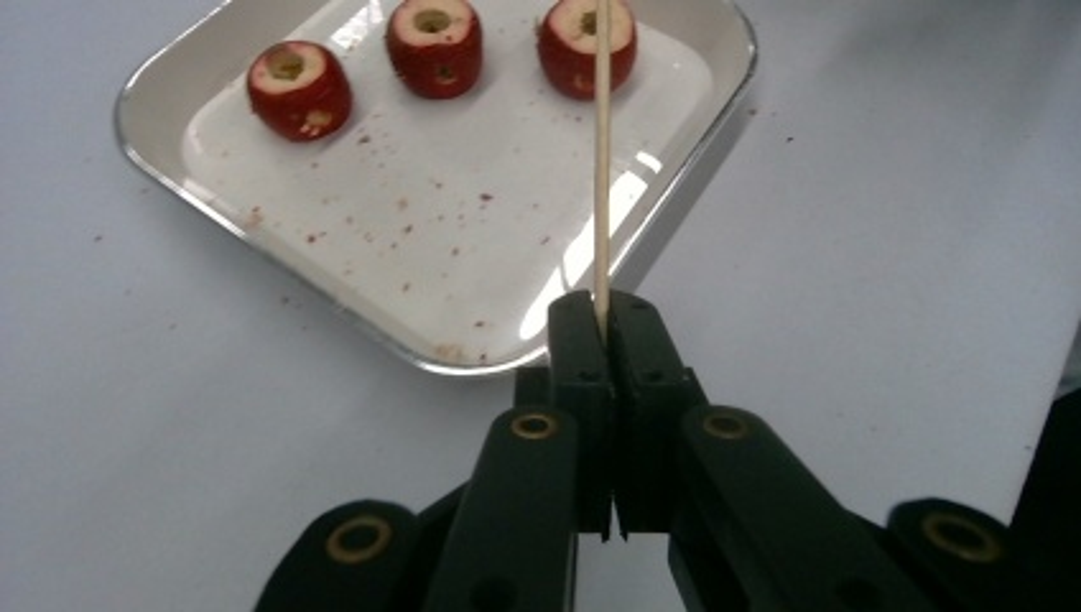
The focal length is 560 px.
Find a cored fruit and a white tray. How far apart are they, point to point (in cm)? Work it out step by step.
Cored fruit: pixel (299, 85), depth ≈ 15.6 cm
White tray: pixel (421, 212), depth ≈ 16.1 cm
Difference across the image ≈ 4.9 cm
Depth difference = 16.1 - 15.6 = 0.5 cm
Straight-line distance = sqrt(difference across the image^2 + depth difference^2) = sqrt(4.9^2 + 0.5^2) = 4.9 cm
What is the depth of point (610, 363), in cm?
8.8
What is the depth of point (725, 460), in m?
0.06
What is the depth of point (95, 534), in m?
0.13
